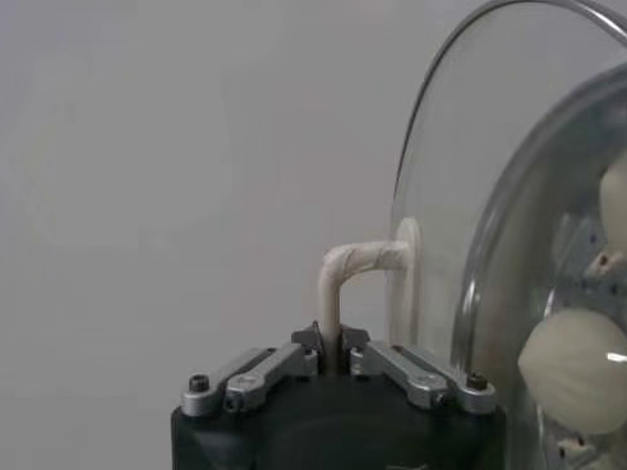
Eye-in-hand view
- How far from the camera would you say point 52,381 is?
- 457 millimeters.
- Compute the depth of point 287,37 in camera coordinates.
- 507 millimeters.
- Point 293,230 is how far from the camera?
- 488 millimeters.
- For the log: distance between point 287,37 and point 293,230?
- 234 millimeters.
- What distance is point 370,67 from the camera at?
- 507 millimeters.
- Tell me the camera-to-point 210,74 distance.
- 497 millimeters.
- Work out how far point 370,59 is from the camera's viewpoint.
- 508 millimeters.
